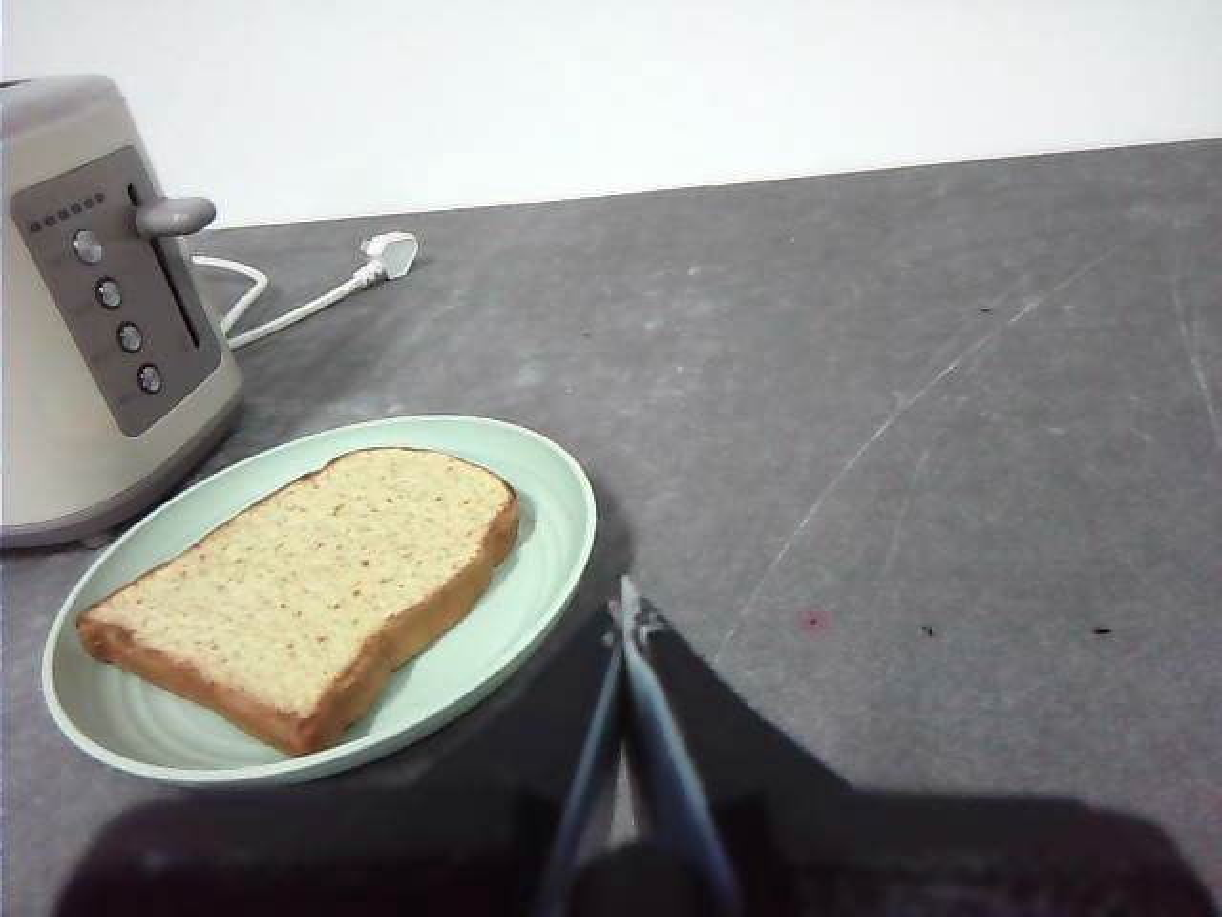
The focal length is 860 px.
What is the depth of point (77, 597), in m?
0.32
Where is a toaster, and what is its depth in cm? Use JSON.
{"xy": [121, 383], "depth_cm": 37.5}
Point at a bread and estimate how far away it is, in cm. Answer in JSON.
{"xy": [281, 619], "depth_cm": 29.7}
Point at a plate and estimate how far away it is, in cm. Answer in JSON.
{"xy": [138, 726], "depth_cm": 28.7}
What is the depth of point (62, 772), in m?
0.28
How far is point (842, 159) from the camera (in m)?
0.70
